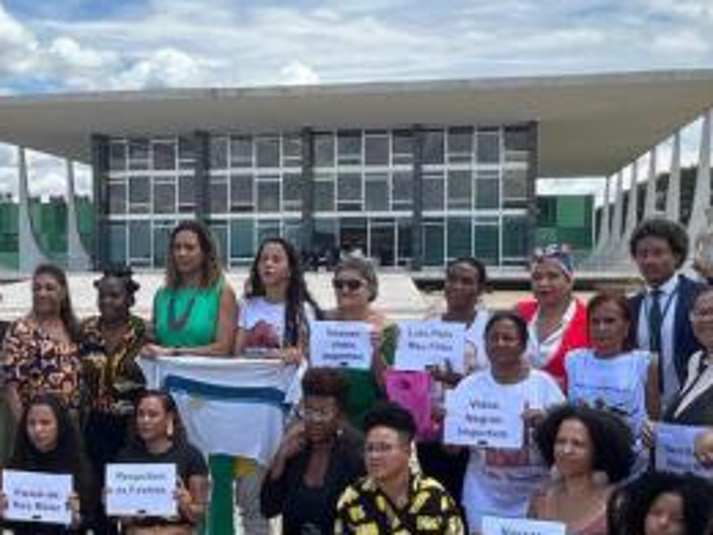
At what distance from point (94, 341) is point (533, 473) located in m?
2.43

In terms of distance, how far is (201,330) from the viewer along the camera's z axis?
18.9 feet

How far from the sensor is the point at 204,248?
5.80m

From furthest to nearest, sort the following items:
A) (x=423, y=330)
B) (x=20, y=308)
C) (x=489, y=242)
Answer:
(x=489, y=242) → (x=20, y=308) → (x=423, y=330)

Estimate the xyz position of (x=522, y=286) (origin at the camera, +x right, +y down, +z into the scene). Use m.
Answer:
(6.04, 0.78, 40.14)

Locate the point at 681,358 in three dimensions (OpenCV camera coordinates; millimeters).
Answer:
(1493, 430, 5086)

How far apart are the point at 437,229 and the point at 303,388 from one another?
3659cm

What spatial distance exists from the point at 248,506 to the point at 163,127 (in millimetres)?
36221

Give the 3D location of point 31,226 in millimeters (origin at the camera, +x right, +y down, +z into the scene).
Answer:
(-14845, -1875, 47894)

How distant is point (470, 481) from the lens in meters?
4.92

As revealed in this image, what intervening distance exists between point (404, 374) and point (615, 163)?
56840 millimetres

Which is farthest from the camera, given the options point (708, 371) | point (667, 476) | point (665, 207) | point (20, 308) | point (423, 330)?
point (665, 207)

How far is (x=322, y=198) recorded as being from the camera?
4188 cm

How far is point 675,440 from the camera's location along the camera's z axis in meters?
4.23

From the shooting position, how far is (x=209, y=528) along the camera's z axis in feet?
19.4

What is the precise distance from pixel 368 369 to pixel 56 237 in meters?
47.4

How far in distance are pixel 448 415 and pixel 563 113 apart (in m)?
35.7

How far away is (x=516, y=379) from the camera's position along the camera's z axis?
15.8 feet

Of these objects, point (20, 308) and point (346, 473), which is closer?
point (346, 473)

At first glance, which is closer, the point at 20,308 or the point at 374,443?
the point at 374,443

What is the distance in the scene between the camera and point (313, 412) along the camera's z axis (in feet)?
16.5

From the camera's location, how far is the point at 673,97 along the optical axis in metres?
36.4

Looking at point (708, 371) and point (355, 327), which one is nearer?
point (708, 371)
